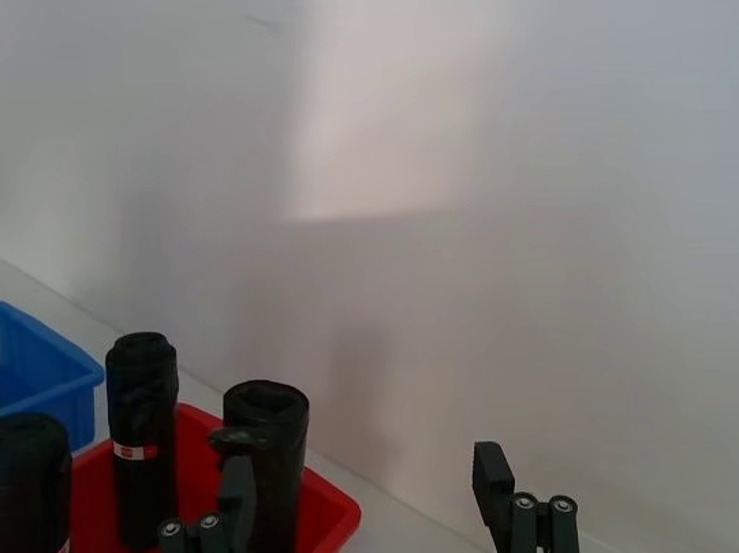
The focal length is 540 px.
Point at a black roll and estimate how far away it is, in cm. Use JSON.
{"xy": [142, 359], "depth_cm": 32.0}
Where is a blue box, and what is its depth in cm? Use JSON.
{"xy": [45, 373], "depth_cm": 48.1}
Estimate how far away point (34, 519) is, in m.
0.239
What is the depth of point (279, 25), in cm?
40.1
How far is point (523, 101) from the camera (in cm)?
32.1
